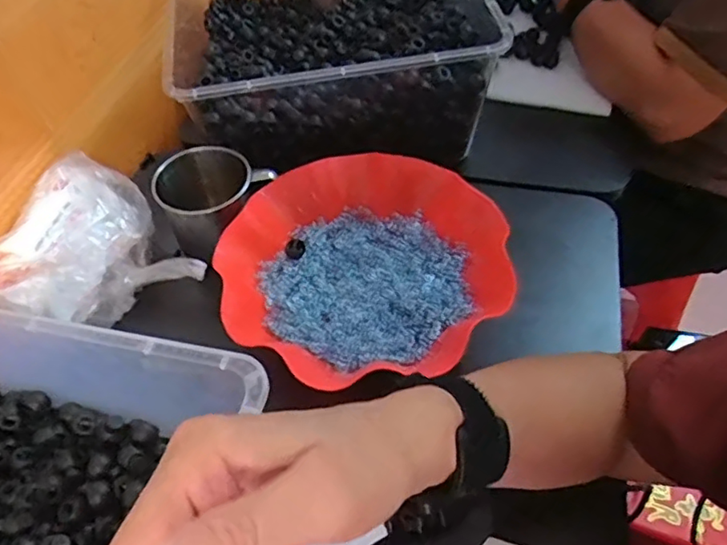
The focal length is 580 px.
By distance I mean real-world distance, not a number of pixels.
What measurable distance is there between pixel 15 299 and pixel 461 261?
347 mm

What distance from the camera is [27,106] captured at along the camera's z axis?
0.492 meters

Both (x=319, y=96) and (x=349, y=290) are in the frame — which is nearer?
(x=349, y=290)

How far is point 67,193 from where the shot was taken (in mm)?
494

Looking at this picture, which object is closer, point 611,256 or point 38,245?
point 38,245

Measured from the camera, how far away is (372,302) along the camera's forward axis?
1.557 ft

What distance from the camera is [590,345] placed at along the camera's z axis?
1.587ft

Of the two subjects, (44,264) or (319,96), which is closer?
(44,264)

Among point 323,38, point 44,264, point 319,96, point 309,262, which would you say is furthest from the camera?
point 323,38

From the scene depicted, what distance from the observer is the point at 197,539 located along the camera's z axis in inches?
5.93

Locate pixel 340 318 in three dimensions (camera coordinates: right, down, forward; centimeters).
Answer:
(-1.9, 3.7, 46.7)

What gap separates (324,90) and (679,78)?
1.138 feet

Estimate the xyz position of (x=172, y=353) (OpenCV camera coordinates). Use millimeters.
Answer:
(-100, 43, 307)

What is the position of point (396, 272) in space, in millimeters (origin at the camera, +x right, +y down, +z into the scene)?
(28, 0, 493)

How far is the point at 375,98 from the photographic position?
0.540 meters

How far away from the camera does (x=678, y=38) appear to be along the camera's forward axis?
524 mm

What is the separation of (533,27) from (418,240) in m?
0.388

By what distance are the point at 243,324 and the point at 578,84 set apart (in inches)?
18.52

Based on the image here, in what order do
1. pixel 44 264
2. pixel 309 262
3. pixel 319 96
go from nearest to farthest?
pixel 44 264 → pixel 309 262 → pixel 319 96

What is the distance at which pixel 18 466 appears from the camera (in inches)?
15.03

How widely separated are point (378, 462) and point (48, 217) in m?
0.401

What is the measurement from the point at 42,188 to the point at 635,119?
59.0 centimetres

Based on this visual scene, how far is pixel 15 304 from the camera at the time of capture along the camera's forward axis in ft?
1.444
